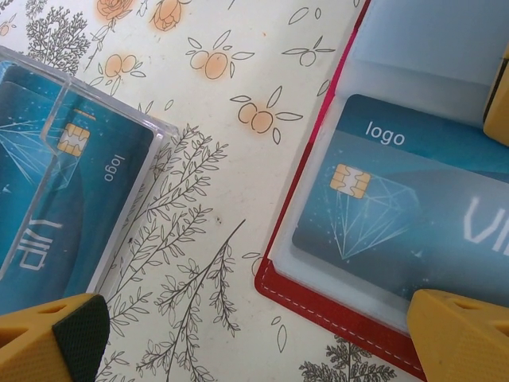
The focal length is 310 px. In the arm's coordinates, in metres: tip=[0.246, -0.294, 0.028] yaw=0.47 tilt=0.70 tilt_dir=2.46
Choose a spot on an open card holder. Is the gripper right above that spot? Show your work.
Open card holder: at (318, 306)
Spot straight below the gripper: (277, 297)
Error right in the picture: about 0.016 m
Error up in the picture: about -0.002 m
Picture right, in the arm's axes = (cos(yaw), sin(yaw)) = (cos(0.47), sin(0.47)) = (0.892, 0.453)
Picture up, in the arm's axes = (-sin(yaw), cos(yaw)) = (-0.453, 0.892)
Move = error right * picture right + error up * picture up = 0.016 * (0.892, 0.453) + (-0.002) * (-0.453, 0.892) = (0.015, 0.005) m
Goal = tip + move = (0.246, -0.294) + (0.015, 0.005) = (0.261, -0.289) m
Length of the move = sqrt(0.015^2 + 0.005^2) = 0.016 m
Lined up (within 0.02 m)? 0.016 < 0.02, so yes
